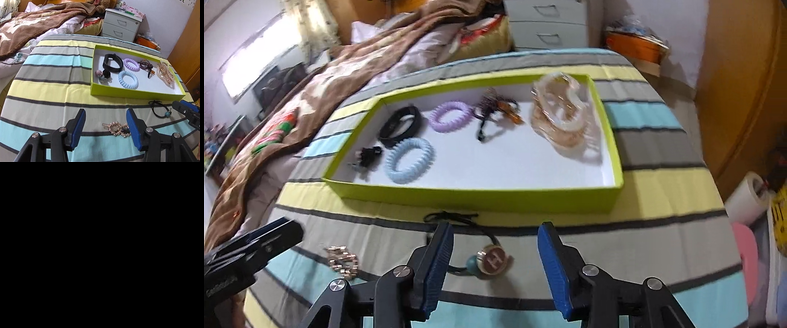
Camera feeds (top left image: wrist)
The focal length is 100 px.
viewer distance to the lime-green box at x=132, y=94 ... 185 mm
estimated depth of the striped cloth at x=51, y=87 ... 181 mm
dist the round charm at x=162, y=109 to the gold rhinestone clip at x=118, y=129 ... 131 mm
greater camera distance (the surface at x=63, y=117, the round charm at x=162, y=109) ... The round charm at x=162, y=109
